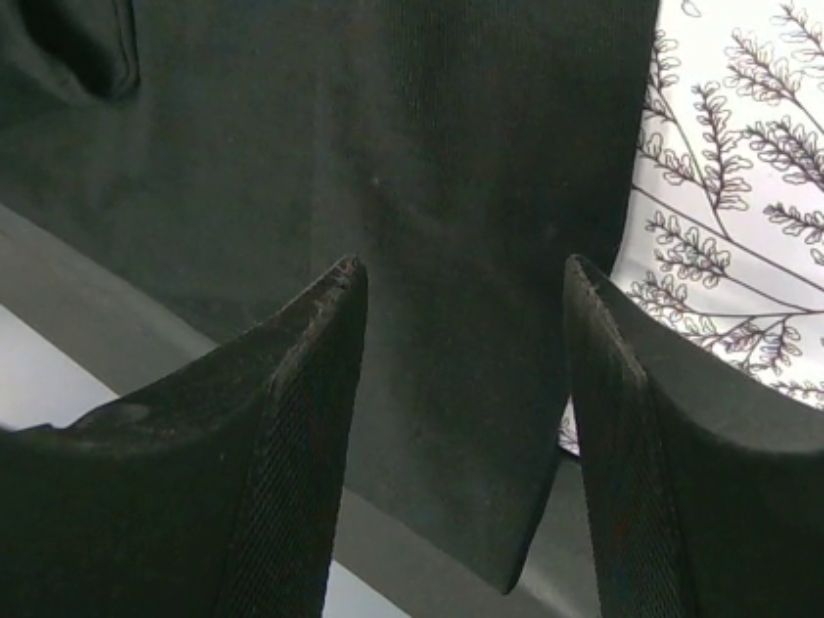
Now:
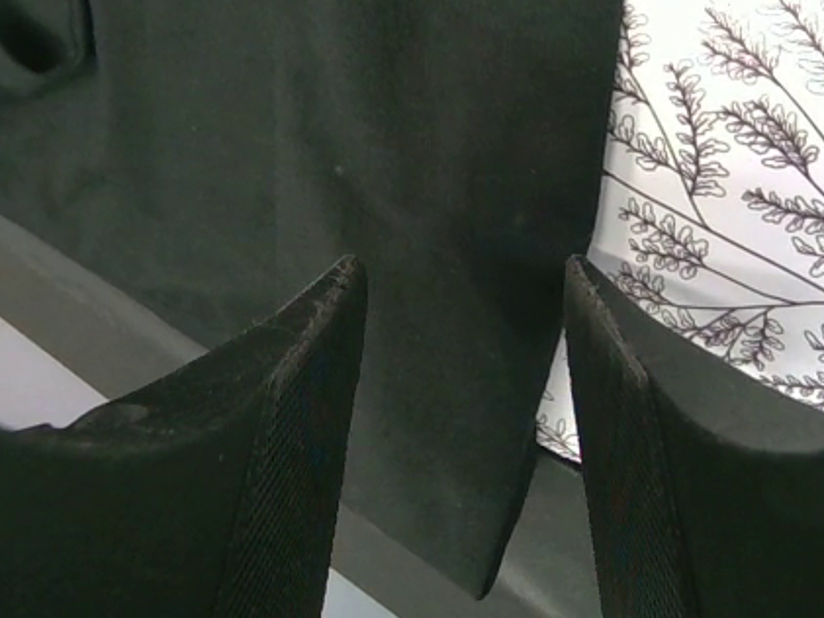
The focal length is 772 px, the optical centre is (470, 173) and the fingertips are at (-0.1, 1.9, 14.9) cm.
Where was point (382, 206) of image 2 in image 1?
[416, 216]
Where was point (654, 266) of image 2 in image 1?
[678, 276]
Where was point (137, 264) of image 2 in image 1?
[168, 271]
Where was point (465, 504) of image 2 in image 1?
[493, 501]
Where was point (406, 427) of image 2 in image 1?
[436, 427]
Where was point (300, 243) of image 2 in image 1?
[334, 251]
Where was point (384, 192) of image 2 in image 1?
[419, 203]
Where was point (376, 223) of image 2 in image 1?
[410, 233]
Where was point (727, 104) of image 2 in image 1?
[751, 124]
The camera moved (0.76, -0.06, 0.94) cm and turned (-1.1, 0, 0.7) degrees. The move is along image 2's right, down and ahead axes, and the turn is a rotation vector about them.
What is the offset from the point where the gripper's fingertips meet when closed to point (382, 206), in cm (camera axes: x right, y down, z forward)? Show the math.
In image 1: (416, 216)
Lens distortion: small
Corrected for the turn = (416, 216) rotated by (1.1, 0, -0.7) degrees = (416, 202)
Parallax in x = 416 - 382 = 34 px
Pixels from centre = 416 - 470 = -54 px
Depth = (focal length * move right - pixels from centre * move ahead) / parallax = (772 * 0.76 - (-54) * 0.94) / 34 = (586.72 - (-50.76)) / 34 = 637.48 / 34 = 18.7 cm
Right of the camera = (x - centre x) * depth / focal length = (382 - 470) * 18.7 / 772 = -2.1 cm
Down from the camera = (y - centre y) * depth / focal length = (206 - 173) * 18.7 / 772 = 0.8 cm
From the fingertips = (right, down, depth) - fingertips = (-2.1, 0.8, 18.7) - (-0.1, 1.9, 14.9) = (-2.0, -1.1, 3.8) cm
Would the fingertips close on that exact spot? no
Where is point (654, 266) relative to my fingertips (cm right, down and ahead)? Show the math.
In image 1: (678, 276)
Lens distortion: small
Corrected for the turn = (678, 276) rotated by (1.1, 0, -0.7) degrees = (679, 258)
Parallax in x = 679 - 654 = 25 px
Pixels from centre = 679 - 470 = 209 px
Depth = (focal length * move right - pixels from centre * move ahead) / parallax = (772 * 0.76 - 209 * 0.94) / 25 = (586.72 - 196.46) / 25 = 390.26 / 25 = 15.6 cm
Right of the camera = (x - centre x) * depth / focal length = (654 - 470) * 15.6 / 772 = 3.7 cm
Down from the camera = (y - centre y) * depth / focal length = (266 - 173) * 15.6 / 772 = 1.9 cm
From the fingertips = (right, down, depth) - fingertips = (3.7, 1.9, 15.6) - (-0.1, 1.9, 14.9) = (3.8, 0.0, 0.7) cm
Would the fingertips close on that exact spot? maybe
